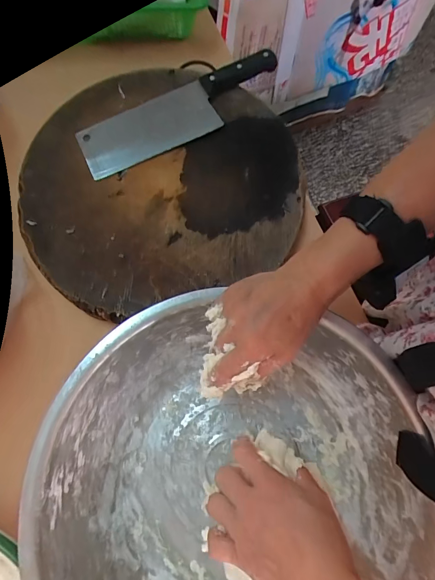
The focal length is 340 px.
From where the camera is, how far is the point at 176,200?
0.419 m

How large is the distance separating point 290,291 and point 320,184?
1.175 metres

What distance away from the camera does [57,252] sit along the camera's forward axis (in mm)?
405

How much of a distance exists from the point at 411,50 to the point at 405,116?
12.13 inches

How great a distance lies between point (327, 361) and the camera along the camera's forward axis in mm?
362

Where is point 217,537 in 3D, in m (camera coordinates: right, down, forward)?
(0.000, 0.207, 0.284)

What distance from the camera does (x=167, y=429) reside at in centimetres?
38.6

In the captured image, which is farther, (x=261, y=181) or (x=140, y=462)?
(x=261, y=181)

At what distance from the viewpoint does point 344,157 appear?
4.454 ft

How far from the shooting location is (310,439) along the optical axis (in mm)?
382

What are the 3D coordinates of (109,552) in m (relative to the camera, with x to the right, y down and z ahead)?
(-0.103, 0.253, 0.327)

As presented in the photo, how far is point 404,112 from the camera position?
55.77 inches

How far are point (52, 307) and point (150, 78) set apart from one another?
13.24 inches

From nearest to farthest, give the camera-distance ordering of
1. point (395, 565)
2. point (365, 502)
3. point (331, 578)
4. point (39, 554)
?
point (331, 578) < point (39, 554) < point (395, 565) < point (365, 502)

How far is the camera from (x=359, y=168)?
1.344m

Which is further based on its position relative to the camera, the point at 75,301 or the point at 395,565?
the point at 75,301

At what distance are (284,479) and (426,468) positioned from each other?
0.121 m

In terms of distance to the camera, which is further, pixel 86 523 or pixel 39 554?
pixel 86 523

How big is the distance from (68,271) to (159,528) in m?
0.297

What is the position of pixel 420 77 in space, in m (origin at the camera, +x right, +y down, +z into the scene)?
(0.871, -0.914, 1.462)

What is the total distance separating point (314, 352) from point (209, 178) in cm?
25.4

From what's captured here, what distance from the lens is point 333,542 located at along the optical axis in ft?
0.796

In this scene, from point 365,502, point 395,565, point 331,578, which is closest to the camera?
point 331,578
